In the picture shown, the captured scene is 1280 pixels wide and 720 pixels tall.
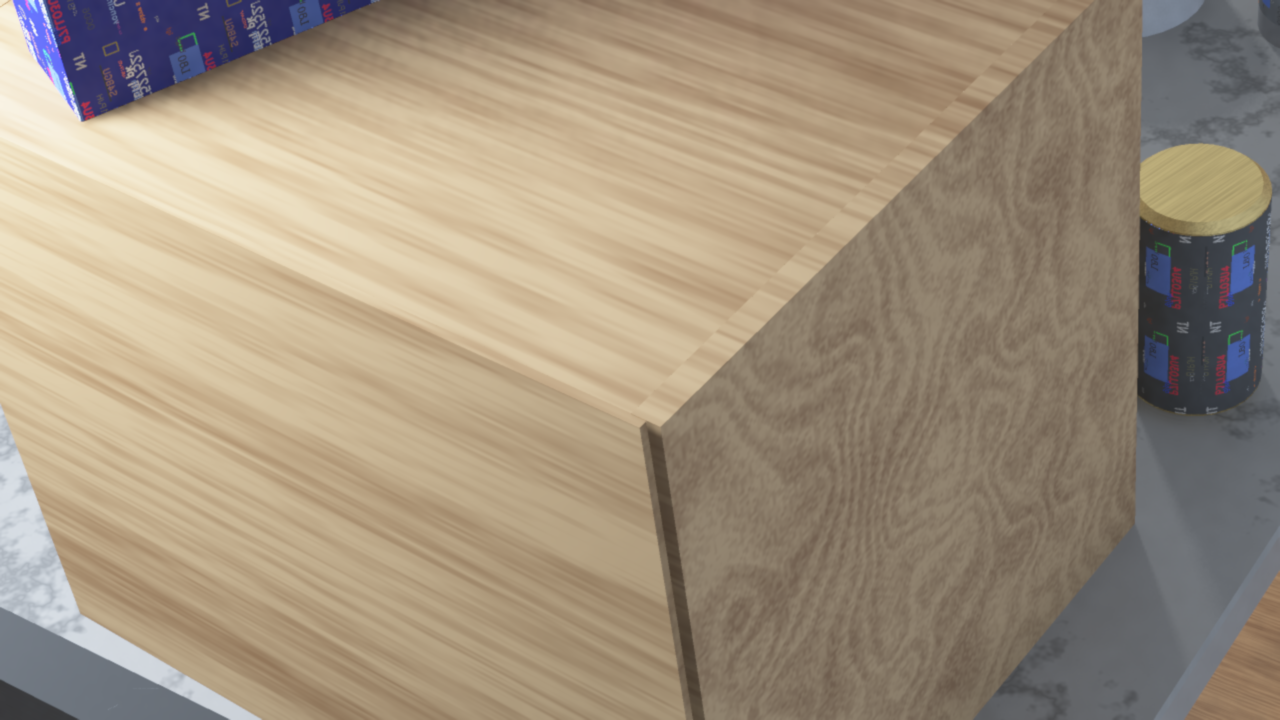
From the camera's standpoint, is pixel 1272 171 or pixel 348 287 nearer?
pixel 348 287

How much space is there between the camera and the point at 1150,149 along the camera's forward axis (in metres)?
1.44

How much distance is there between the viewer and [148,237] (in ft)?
3.26

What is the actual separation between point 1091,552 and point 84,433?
17.83 inches

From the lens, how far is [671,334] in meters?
0.89

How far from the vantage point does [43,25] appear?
3.289 ft

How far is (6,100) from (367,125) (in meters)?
0.15

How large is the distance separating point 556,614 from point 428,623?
0.291ft

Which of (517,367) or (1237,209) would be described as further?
(1237,209)

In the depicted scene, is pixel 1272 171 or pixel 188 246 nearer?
pixel 188 246

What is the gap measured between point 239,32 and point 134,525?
249 mm

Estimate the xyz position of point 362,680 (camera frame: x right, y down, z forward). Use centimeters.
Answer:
(-11.7, 13.5, 111.1)

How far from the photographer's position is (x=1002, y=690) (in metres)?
1.17

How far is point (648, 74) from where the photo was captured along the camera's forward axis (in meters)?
1.00

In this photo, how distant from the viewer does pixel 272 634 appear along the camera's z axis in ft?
3.74

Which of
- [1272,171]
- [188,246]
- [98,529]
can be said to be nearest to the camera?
[188,246]

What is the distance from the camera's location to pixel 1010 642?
1.16 meters

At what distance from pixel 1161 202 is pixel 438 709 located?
410mm

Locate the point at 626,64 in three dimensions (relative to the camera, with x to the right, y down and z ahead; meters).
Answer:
(-0.005, -0.113, 1.007)

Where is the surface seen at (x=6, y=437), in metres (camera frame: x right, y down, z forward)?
(-0.329, 0.040, 1.370)

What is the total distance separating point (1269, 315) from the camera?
132.8 cm

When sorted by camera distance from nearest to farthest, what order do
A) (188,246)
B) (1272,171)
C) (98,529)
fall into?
1. (188,246)
2. (98,529)
3. (1272,171)

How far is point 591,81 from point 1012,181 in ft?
0.54
